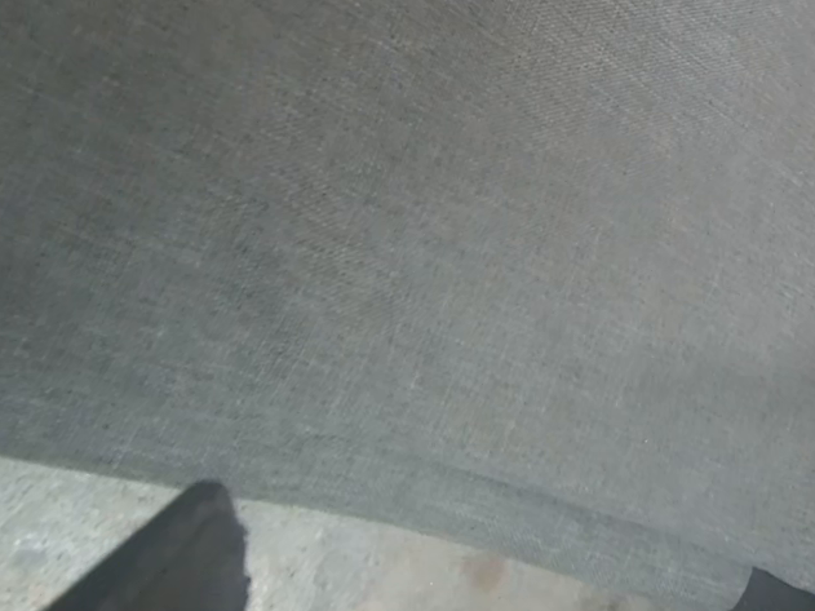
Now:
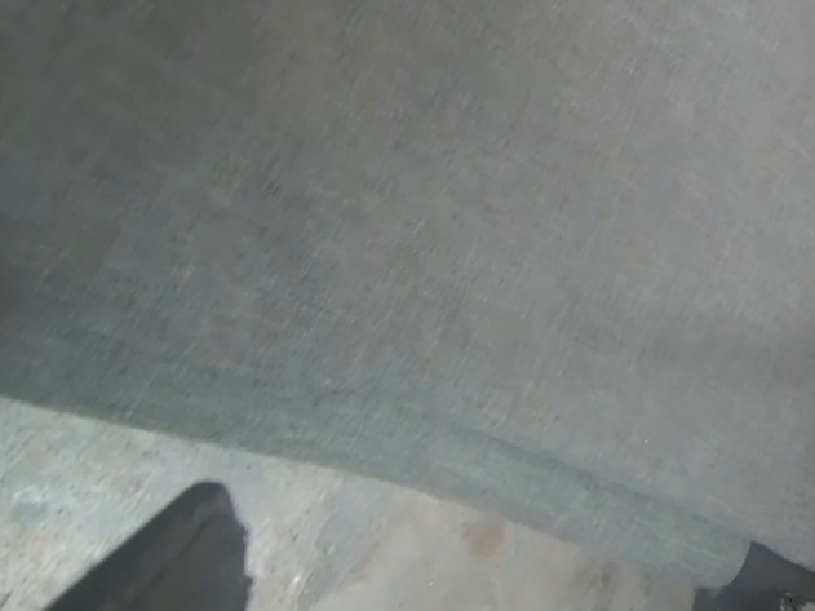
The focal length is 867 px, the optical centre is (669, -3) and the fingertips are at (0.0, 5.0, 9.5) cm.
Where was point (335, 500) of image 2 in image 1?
[331, 538]
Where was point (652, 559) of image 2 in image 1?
[651, 589]
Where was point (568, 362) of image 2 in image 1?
[552, 399]
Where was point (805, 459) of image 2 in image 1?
[805, 484]
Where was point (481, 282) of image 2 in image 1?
[458, 326]
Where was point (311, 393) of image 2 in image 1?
[292, 439]
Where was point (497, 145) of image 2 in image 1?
[470, 192]
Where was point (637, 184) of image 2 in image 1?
[618, 221]
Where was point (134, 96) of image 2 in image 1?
[102, 170]
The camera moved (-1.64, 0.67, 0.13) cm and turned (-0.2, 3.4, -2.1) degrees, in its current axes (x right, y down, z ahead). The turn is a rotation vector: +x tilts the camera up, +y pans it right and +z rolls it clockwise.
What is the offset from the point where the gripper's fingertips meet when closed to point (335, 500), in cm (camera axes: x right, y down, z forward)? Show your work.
Match in image 1: (331, 538)
Lens distortion: small
Corrected for the turn = (331, 538) rotated by (0.2, -3.4, 2.1) degrees = (251, 534)
Shift in x = 251 - 335 = -84 px
Pixels from centre = 251 - 669 = -418 px
Depth = (focal length · move right - pixels from centre · move ahead) / shift = (867 · (-1.64) - (-418) · 0.13) / (-84) = (-1421.88 - (-54.34)) / (-84) = -1367.54 / (-84) = 16.3 cm
Right of the camera ≈ -6.3 cm
Down from the camera ≈ 8.8 cm
Offset = (right, down, depth) - fingertips = (-6.3, 8.8, 16.3) - (0.0, 5.0, 9.5) = (-6.3, 3.8, 6.8) cm
Would the fingertips close on that exact spot? no
